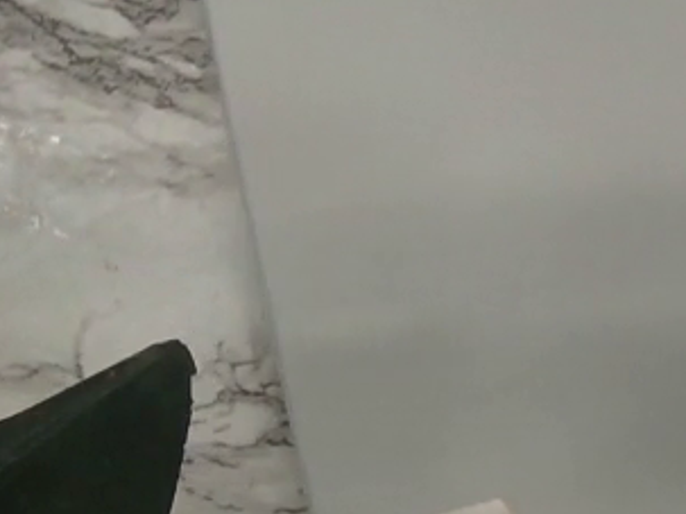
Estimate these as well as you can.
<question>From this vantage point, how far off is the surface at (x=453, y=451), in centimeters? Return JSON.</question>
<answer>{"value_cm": 26.5}</answer>
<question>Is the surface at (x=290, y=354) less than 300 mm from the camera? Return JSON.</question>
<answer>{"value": true}</answer>
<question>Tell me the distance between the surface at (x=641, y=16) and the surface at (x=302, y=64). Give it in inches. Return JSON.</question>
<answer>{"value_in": 4.1}</answer>
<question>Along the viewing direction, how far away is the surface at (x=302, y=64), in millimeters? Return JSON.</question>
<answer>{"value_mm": 256}</answer>
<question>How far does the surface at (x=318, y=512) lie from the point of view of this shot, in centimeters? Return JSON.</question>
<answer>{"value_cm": 26.3}</answer>
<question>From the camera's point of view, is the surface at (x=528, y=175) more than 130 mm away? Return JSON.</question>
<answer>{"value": true}</answer>
